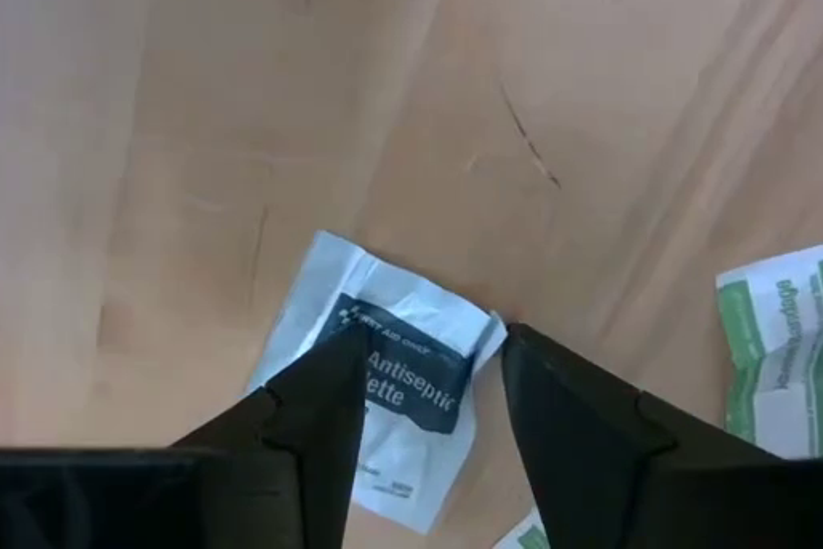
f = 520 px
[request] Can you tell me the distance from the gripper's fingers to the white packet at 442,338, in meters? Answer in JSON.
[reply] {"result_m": 0.004}
